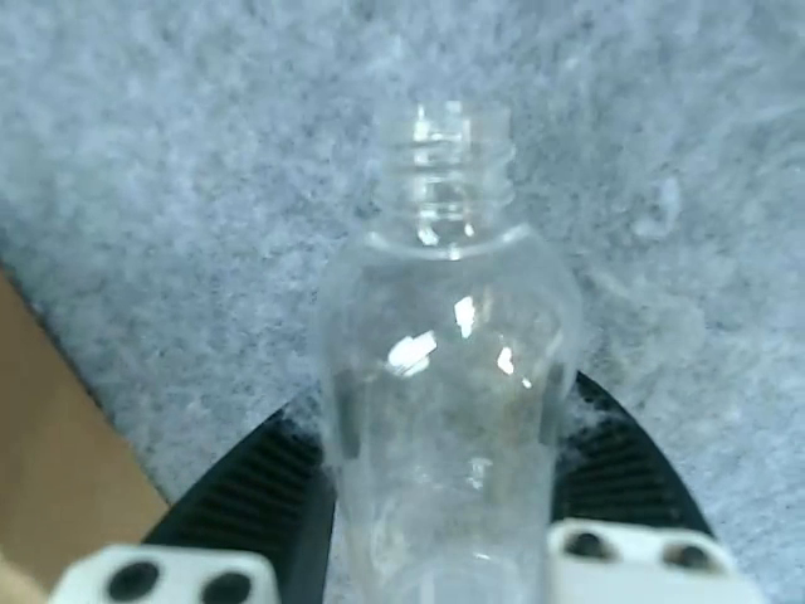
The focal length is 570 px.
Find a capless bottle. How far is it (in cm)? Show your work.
Position in the image: (440, 378)
Opposite edges: (318, 352), (576, 352)
Size in pixels = 576 - 318 = 258 px
Physical size ≈ 5.4 cm
Distance from the camera = focal length * physical size / size in pixels = 570 * 5.4 / 258 = 11.9 cm
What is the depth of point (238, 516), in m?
0.089
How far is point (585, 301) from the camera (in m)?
0.116
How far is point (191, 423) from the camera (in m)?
0.133
